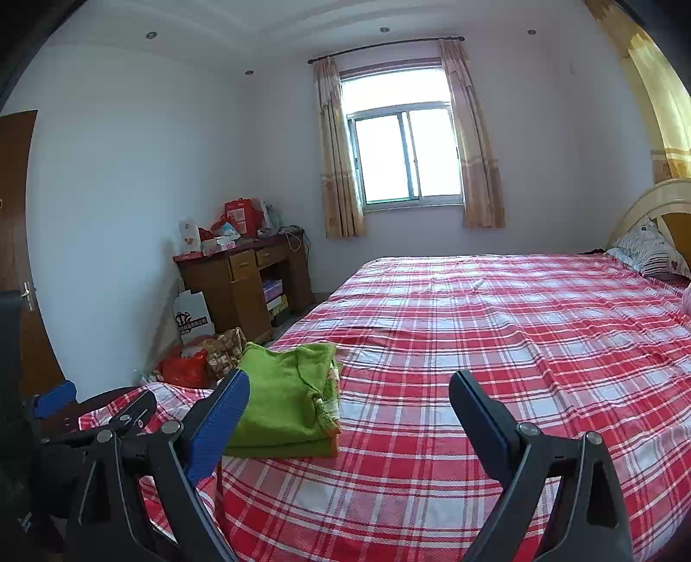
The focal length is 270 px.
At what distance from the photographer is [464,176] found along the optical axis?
1967mm

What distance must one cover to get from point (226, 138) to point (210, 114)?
34.7cm

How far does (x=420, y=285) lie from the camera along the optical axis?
102.9cm

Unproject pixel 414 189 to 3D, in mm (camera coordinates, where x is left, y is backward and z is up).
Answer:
(-608, -2257, 994)

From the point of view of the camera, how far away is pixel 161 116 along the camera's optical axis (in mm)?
1396

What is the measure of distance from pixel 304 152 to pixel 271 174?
444 mm

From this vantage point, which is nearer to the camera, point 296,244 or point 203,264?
point 203,264

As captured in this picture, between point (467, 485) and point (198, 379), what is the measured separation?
1.64 metres

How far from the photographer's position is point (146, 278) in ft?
4.91

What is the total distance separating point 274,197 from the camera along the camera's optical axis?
8.595 ft

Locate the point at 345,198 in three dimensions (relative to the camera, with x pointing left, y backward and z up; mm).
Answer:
(32, -2301, 897)

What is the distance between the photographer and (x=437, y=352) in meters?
0.55

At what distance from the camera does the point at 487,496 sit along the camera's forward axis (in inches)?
8.37

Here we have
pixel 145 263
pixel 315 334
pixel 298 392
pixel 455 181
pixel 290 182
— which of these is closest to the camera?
pixel 298 392

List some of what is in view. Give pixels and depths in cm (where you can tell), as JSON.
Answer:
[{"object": "red plaid bedsheet", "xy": [496, 346], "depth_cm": 52.4}, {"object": "green sweater", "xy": [284, 402], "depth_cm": 38.7}, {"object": "curtained window", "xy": [406, 157]}, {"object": "pillow", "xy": [651, 253]}]

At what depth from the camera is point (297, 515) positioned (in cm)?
24.1

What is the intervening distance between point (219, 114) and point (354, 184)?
5.396ft

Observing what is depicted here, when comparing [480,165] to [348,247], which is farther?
[348,247]
